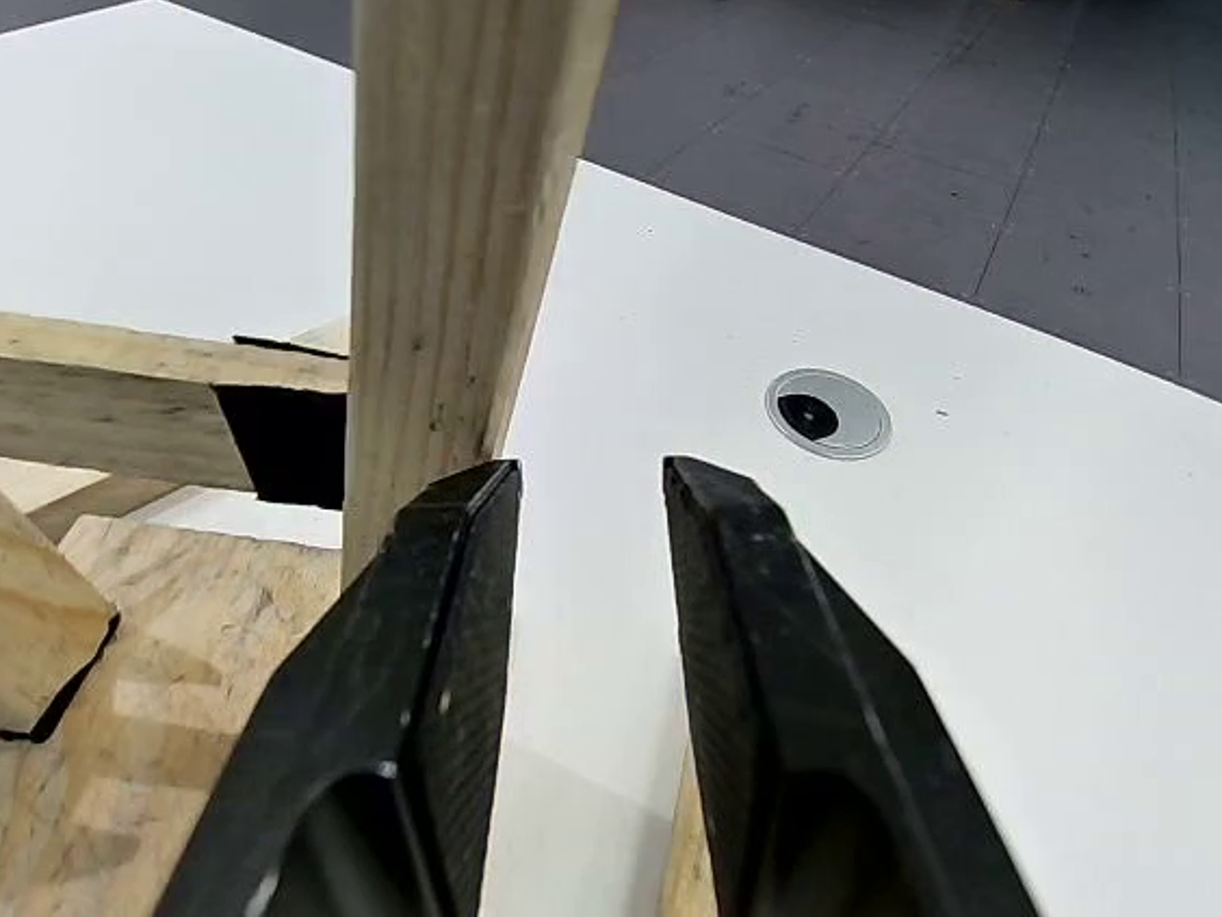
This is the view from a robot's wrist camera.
- Check whether the width of the round grey grommet is under 80 mm.
= yes
- What's the distance from my viewpoint to the round grey grommet (millimetres)?
= 310
